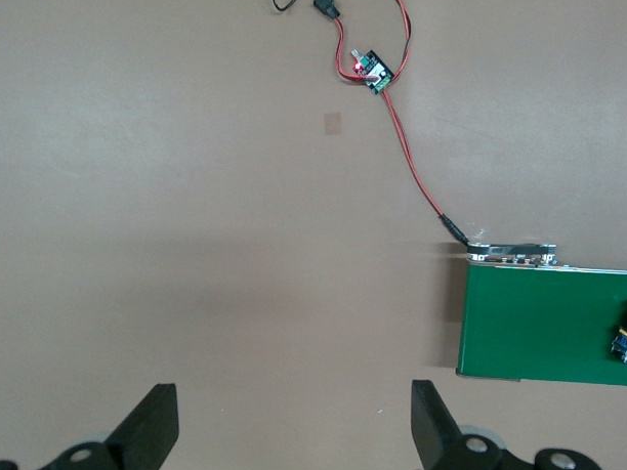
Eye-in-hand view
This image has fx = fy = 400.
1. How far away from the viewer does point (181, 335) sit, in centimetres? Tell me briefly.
Relative to the camera, point (181, 335) sits at a depth of 61.8 centimetres.
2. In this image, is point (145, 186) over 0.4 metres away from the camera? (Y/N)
Y
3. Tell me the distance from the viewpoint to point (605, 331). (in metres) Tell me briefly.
From where the picture was taken, point (605, 331) is about 0.491 metres away.
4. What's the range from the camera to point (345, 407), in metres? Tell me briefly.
Measured from the camera, point (345, 407) is 0.610 metres away.
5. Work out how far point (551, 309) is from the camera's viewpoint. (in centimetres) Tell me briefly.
Point (551, 309) is at a depth of 49.5 centimetres.
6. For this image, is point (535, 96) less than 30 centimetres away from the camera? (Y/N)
N
